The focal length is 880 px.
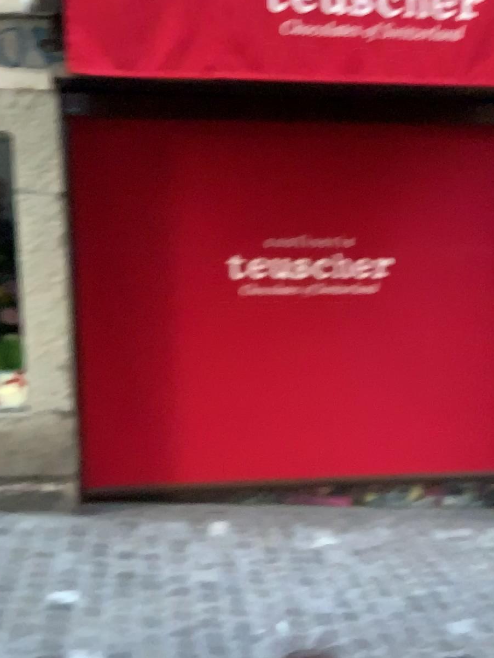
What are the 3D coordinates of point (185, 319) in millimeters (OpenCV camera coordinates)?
(-304, -47, 4409)

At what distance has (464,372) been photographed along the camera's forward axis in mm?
4653

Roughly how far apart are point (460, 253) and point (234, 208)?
121 cm

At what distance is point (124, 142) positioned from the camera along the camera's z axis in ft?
14.1

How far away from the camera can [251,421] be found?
4.50m

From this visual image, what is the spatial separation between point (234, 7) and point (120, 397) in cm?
193

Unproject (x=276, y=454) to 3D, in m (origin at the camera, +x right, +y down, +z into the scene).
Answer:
(0.15, 0.65, 4.54)

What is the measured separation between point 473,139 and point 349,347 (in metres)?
1.24

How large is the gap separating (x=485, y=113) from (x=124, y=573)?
2857 mm

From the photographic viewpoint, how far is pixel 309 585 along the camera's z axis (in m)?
3.55

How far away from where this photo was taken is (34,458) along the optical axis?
4169 mm

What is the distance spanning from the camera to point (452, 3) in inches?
137

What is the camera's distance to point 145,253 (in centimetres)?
436

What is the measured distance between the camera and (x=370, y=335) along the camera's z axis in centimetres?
457

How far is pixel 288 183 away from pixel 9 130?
4.41 ft

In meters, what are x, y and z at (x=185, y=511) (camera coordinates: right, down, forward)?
(-0.30, 0.91, 4.35)

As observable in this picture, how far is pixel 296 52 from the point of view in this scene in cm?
342

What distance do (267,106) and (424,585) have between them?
2.29m
